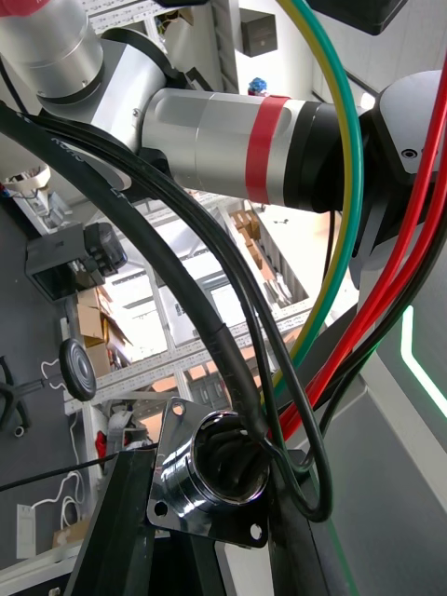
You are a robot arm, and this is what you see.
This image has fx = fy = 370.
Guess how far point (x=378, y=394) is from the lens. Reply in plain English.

Along the camera's viewing axis, point (x=378, y=394) is 142 mm out.

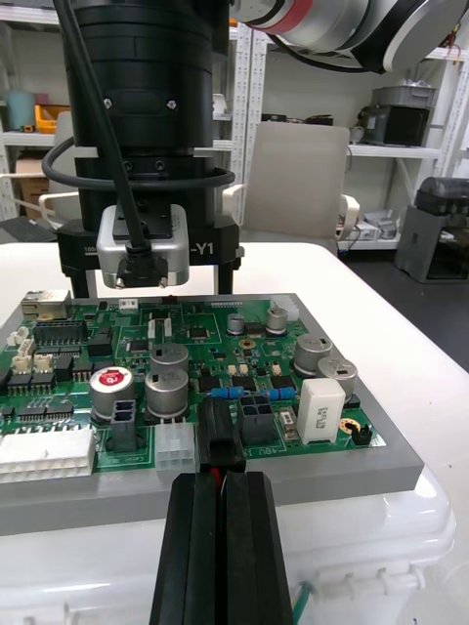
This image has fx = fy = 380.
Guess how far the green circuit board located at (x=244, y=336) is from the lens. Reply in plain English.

Along the camera's viewing axis, the green circuit board located at (x=244, y=336) is 223 mm out.

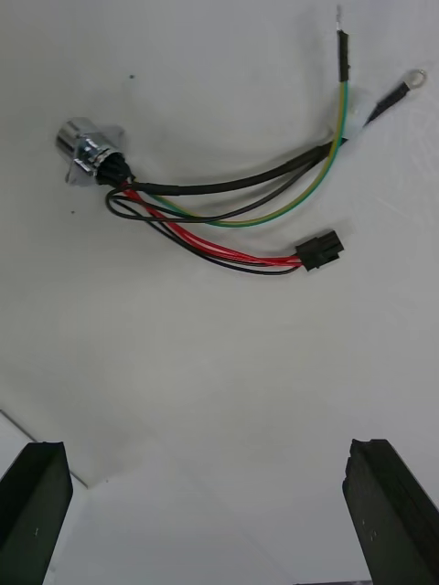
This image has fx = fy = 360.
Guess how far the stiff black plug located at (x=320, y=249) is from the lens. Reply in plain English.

Along the camera's viewing axis, the stiff black plug located at (x=320, y=249) is 222 mm out.

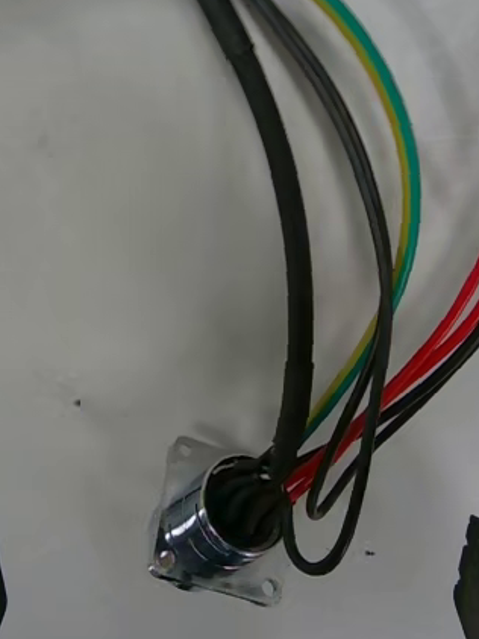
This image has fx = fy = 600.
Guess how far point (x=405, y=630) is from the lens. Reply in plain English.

Along the camera's viewing axis, point (x=405, y=630) is 191 mm out.

